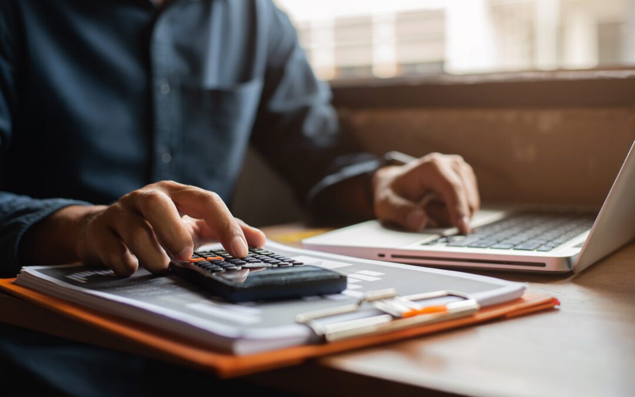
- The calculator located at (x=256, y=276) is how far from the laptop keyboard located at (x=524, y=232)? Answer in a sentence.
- I get 32.7 centimeters.
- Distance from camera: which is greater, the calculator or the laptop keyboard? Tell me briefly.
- Farther: the laptop keyboard
